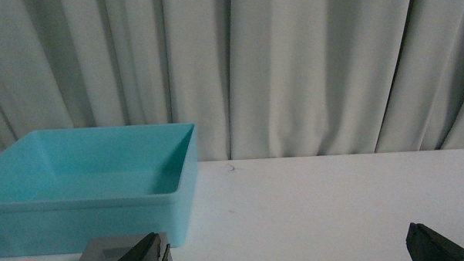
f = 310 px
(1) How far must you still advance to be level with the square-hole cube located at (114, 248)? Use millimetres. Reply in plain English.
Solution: The fingertips would draw level with the square-hole cube located at (114, 248) after a forward move of 181 mm.
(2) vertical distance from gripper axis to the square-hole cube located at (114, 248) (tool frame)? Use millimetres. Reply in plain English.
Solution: In the gripper's own frame, the square-hole cube located at (114, 248)'s up/down displacement from the approach line is 187 mm down.
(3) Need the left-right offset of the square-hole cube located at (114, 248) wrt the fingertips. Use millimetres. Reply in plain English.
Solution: With respect to the gripper tips, the lateral displacement of the square-hole cube located at (114, 248) is 161 mm to the left.
